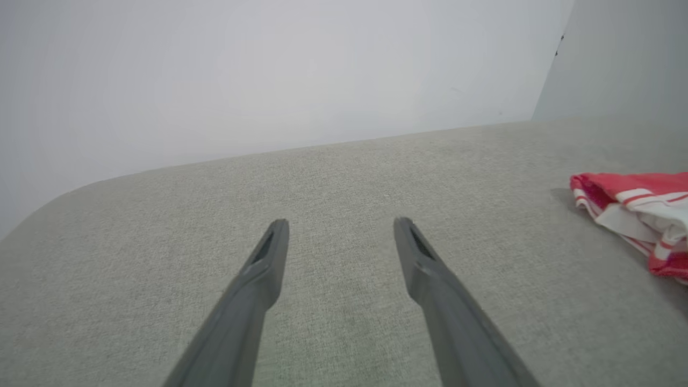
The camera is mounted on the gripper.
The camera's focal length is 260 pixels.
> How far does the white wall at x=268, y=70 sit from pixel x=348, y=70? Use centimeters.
The Euclidean distance from pixel x=348, y=70 to the white wall at x=268, y=70 measures 15.6 cm.
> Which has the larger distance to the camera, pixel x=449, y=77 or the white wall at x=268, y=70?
Of pixel x=449, y=77 and the white wall at x=268, y=70, the one sitting further away is pixel x=449, y=77.
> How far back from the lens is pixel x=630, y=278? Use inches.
Looking through the camera, pixel x=630, y=278 is about 7.4 in away.
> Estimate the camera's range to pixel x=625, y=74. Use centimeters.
The range from the camera to pixel x=625, y=74 is 61.1 cm.
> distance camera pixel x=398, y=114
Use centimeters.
The camera sees pixel x=398, y=114 at a depth of 61.9 cm.
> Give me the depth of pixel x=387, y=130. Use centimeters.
From where the picture was taken, pixel x=387, y=130 is about 63.2 cm away.
